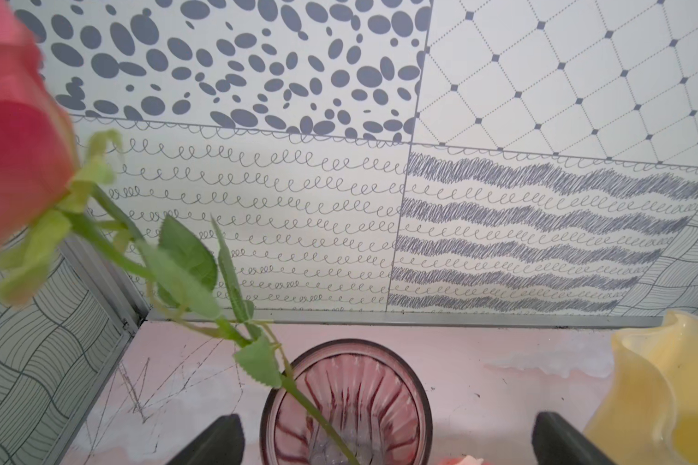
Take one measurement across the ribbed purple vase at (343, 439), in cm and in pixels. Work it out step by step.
Actual span ≈ 9.3 cm
Opposite edges: (260, 439), (431, 439)
Apparent span = 431 − 260 = 171 px
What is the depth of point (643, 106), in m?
0.34
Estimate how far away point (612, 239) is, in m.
0.46
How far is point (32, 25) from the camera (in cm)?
26.1
